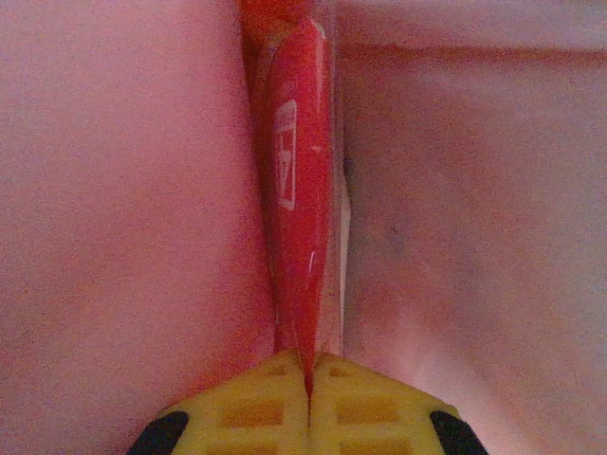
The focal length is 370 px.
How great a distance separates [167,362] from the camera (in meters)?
0.070

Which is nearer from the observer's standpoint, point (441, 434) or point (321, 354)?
point (441, 434)

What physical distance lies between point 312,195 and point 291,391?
0.039 metres

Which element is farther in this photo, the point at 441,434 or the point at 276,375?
the point at 276,375

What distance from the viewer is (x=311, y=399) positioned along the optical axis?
0.222 feet

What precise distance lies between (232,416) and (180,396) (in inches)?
0.45

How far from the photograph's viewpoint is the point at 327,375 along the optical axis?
0.077 metres

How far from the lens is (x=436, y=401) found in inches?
2.59

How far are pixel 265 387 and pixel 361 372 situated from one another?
20 mm

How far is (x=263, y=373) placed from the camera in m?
0.078

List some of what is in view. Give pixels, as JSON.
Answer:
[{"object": "flat red packet", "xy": [296, 190]}]

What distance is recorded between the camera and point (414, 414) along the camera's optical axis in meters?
0.062

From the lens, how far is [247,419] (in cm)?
6.8

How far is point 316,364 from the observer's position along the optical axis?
8.2 centimetres

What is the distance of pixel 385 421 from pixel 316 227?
0.040m

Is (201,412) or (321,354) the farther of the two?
(321,354)

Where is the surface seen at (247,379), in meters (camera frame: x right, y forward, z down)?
(-0.011, 0.075, 0.030)

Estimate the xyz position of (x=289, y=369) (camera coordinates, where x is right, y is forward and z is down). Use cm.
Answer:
(-0.3, 8.0, 3.0)
